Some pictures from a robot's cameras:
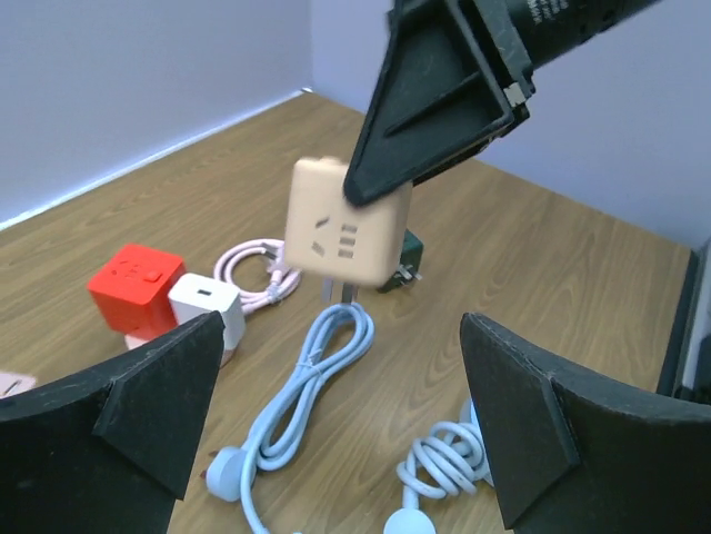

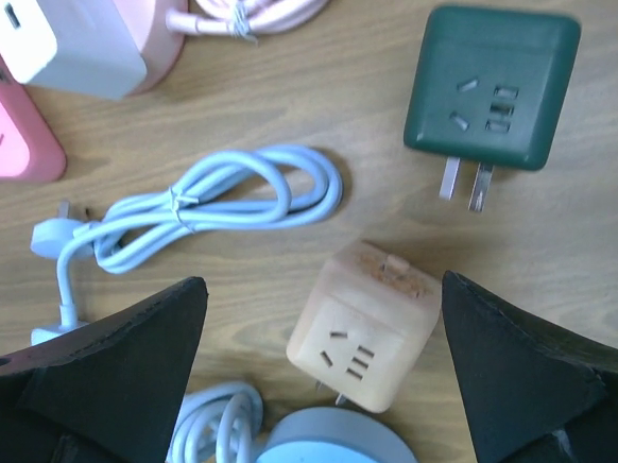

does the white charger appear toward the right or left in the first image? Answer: left
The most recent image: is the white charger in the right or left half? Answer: left
